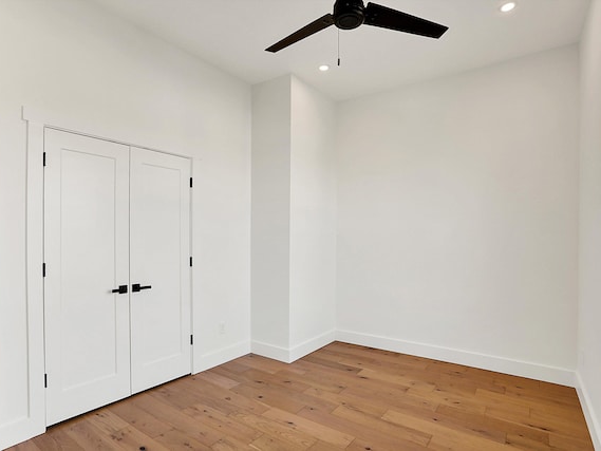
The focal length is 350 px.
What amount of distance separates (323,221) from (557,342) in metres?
2.68

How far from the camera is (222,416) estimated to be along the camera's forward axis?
272 cm

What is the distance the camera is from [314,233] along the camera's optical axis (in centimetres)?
436

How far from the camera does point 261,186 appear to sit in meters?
4.18

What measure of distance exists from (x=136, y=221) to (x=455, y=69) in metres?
3.63

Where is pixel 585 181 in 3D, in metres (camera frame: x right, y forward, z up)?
(2.29, 2.92, 0.36)

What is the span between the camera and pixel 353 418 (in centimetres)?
274

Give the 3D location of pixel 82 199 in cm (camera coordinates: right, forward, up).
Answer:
(-170, 269, 21)

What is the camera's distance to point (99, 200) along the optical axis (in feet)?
9.16

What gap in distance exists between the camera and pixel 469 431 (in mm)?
2582

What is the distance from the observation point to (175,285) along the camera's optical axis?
11.1ft

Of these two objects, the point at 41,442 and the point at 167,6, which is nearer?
the point at 41,442

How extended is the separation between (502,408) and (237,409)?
2158mm

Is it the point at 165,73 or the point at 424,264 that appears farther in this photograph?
the point at 424,264

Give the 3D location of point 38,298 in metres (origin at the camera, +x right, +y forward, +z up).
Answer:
(-1.85, 2.43, -0.52)

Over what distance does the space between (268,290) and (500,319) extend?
2.46 metres

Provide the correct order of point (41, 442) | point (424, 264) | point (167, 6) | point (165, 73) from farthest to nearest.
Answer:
point (424, 264), point (165, 73), point (167, 6), point (41, 442)

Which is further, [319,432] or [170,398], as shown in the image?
[170,398]

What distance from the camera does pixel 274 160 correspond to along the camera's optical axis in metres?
4.09

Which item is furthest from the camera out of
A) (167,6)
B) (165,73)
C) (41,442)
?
(165,73)

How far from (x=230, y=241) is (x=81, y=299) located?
5.41 ft

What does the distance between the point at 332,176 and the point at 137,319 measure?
2906 mm

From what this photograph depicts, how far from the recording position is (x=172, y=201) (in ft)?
11.0
